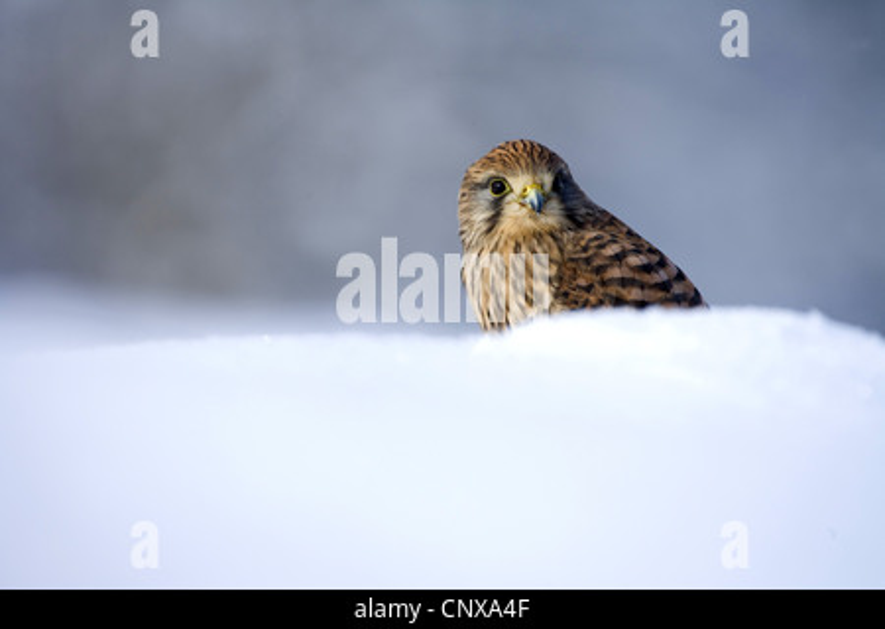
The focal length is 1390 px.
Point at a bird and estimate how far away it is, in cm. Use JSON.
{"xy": [551, 244], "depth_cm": 48.9}
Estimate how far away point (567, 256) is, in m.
0.485
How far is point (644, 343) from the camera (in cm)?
38.0
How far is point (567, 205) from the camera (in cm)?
49.9
